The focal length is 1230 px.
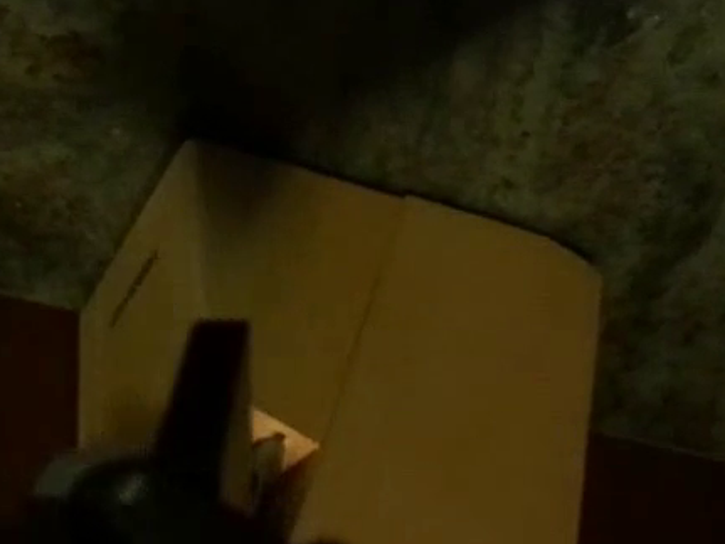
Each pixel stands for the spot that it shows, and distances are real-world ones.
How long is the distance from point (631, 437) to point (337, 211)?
0.876 ft

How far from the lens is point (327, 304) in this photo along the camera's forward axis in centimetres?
41.7

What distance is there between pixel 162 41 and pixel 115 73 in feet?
0.066

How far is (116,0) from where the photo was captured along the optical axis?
1.270 ft

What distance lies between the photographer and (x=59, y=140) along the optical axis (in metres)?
0.426

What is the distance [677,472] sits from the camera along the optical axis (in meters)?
0.656

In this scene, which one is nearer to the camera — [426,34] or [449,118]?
[426,34]

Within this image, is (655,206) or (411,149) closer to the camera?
(411,149)

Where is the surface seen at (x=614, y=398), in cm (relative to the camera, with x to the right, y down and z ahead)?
(12.4, 6.2, 60.9)

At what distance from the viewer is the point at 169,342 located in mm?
402

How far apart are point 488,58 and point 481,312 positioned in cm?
9.4

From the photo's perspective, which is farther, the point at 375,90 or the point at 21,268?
the point at 21,268

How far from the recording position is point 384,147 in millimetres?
452

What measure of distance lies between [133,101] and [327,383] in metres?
0.117

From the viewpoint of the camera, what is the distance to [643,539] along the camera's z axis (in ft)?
2.053

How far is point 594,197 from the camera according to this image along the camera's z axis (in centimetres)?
49.4

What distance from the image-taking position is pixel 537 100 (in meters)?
0.447

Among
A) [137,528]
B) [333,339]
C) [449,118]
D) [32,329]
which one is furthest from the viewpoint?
[32,329]

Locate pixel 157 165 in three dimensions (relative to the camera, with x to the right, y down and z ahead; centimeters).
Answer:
(-7.4, -3.8, 44.1)

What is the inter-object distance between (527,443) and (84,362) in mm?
171

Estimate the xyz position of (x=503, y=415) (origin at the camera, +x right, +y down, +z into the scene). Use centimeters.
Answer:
(5.0, 5.0, 43.7)

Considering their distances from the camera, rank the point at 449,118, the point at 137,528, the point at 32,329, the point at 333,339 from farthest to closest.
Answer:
the point at 32,329 → the point at 449,118 → the point at 333,339 → the point at 137,528

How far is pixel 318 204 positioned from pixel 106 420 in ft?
0.351
